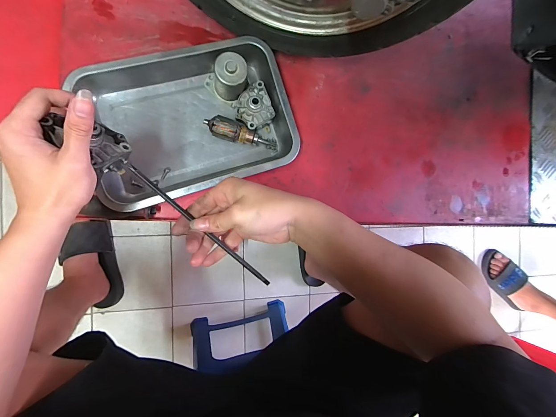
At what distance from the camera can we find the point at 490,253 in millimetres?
874

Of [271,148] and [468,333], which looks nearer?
[468,333]

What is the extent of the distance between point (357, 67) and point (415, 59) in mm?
123

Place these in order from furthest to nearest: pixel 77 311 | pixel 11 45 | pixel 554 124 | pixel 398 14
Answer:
pixel 554 124
pixel 77 311
pixel 11 45
pixel 398 14

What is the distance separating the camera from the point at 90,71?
1.255ft

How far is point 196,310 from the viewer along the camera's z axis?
0.77 meters

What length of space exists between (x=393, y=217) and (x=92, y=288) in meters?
0.67

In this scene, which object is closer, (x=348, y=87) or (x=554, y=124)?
(x=348, y=87)

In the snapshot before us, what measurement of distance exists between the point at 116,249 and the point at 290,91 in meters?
0.60

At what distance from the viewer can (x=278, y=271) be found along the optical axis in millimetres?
818

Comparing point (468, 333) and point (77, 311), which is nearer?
point (468, 333)

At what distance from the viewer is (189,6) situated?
455 mm

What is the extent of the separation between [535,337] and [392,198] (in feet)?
2.74

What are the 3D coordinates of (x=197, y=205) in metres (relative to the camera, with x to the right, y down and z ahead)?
(-0.094, -0.003, 0.321)

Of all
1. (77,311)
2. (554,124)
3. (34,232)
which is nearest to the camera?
(34,232)

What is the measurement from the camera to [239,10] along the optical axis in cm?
39.9

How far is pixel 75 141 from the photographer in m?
0.25

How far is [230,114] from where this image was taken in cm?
46.3

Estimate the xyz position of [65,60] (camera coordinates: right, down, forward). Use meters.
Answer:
(-0.324, -0.226, 0.419)

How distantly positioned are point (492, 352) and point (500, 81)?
55.2cm

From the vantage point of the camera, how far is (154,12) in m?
0.45

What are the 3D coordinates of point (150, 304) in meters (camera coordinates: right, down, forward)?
(-0.345, 0.261, 0.745)

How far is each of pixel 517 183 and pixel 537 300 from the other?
0.52 meters
